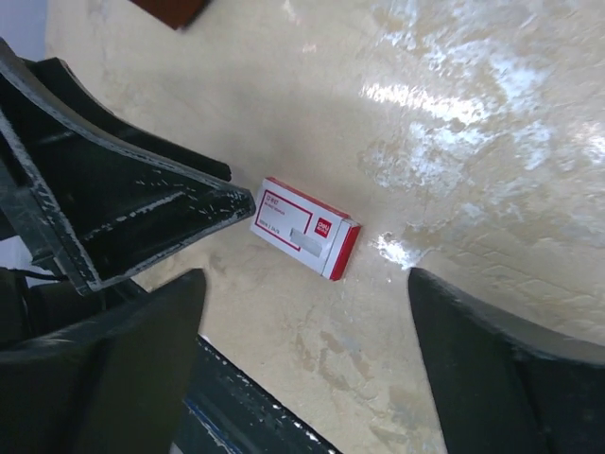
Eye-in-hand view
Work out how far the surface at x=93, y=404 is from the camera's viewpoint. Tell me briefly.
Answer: 2.9 in from the camera.
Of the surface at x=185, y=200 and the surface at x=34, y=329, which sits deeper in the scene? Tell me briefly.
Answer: The surface at x=34, y=329, it's more distant.
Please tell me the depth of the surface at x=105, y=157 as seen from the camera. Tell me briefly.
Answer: The surface at x=105, y=157 sits about 6.0 in away.
